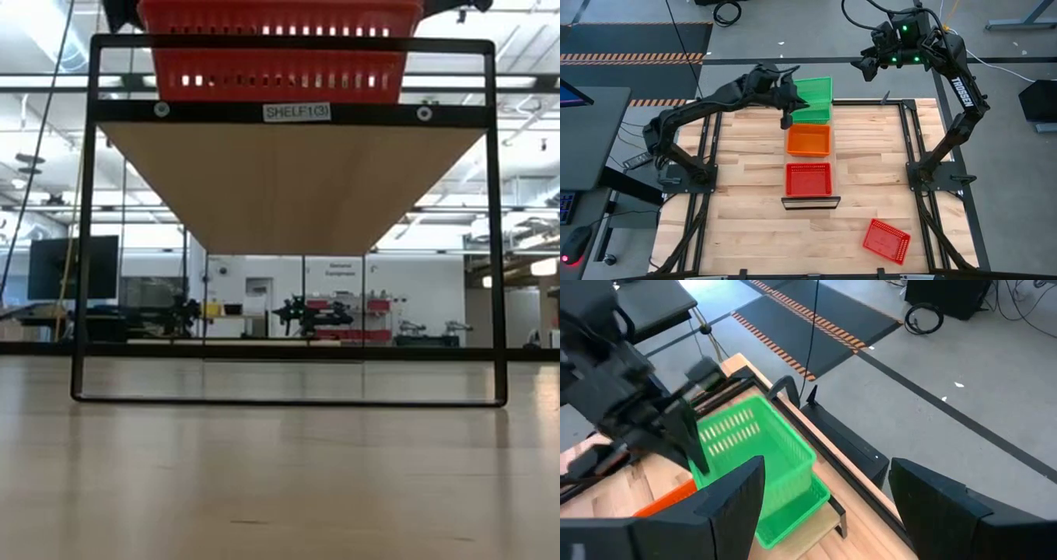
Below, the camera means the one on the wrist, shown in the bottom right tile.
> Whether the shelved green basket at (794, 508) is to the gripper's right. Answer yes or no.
no
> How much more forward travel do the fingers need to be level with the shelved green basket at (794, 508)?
Around 22.5 centimeters forward.
